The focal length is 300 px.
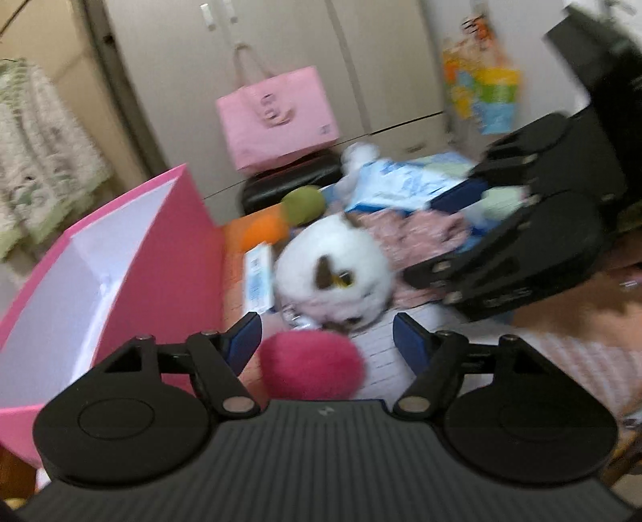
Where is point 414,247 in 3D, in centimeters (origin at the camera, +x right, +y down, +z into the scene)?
(6.1, 0.0, 19.9)

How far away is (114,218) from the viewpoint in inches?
11.80

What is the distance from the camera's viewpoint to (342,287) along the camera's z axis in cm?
16.7

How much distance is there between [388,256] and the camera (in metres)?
0.197

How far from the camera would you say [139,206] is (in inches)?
11.93

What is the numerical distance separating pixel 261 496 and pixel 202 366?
50 millimetres

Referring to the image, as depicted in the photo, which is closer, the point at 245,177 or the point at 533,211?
the point at 533,211

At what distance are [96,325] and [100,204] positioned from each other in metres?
0.867

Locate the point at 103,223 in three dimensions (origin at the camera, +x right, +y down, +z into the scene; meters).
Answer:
(-0.275, -0.029, 0.299)

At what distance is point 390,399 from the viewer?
150mm

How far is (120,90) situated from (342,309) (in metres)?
1.271

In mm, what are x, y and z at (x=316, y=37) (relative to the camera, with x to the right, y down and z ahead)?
(-26, -682, 803)

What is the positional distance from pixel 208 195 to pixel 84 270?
0.721 metres

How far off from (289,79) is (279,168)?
279mm

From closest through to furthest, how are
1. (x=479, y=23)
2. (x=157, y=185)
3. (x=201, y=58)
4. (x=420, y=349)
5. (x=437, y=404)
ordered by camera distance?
(x=437, y=404) → (x=420, y=349) → (x=157, y=185) → (x=479, y=23) → (x=201, y=58)

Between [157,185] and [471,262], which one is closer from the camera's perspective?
[471,262]

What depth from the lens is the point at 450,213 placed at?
0.200m

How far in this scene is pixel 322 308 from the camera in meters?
0.173

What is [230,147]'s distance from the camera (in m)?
0.814

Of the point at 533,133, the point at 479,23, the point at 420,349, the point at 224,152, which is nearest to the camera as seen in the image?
the point at 420,349

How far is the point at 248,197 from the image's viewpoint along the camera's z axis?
0.835 m

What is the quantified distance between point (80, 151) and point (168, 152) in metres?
0.344

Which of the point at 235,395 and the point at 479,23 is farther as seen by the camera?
the point at 479,23
